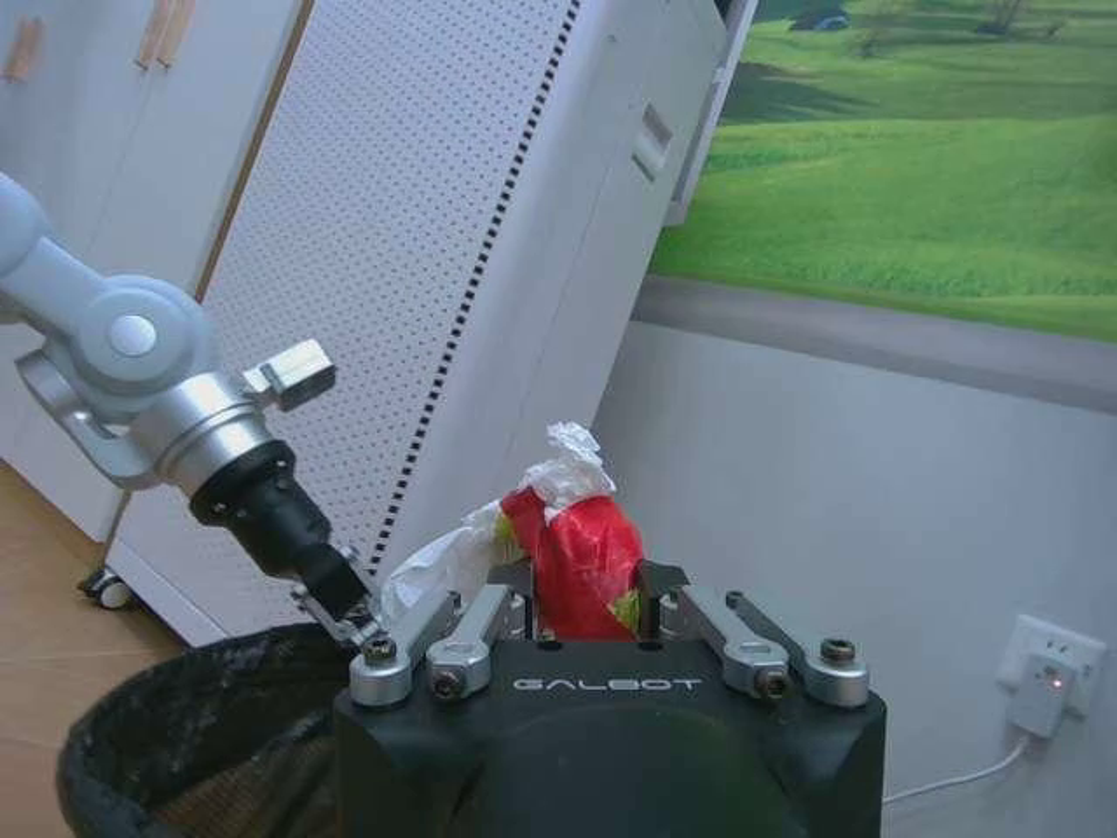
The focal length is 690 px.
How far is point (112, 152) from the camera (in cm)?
127.4
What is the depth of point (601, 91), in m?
0.750
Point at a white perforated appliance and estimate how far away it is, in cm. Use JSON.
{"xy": [456, 196], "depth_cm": 75.3}
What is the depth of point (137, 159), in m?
1.210
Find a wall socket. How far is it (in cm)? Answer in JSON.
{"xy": [1075, 650], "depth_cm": 75.5}
